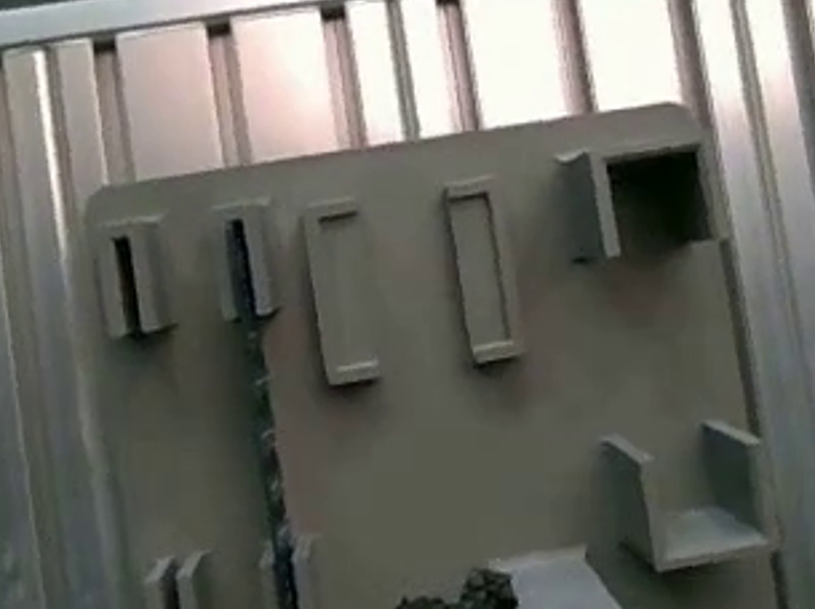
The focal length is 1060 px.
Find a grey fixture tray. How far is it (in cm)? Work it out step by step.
Pixel: (506, 359)
Edge pixels: (120, 505), (744, 413)
Size in pixels = √((744 - 120)² + (505 - 413)²) = 631 px
Actual size ≈ 20.8 cm
Depth = focal length × actual size / size in pixels = 1060 × 20.8 / 631 = 34.9 cm
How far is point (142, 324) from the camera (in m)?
0.328
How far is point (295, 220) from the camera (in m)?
0.351
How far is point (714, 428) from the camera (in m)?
0.338
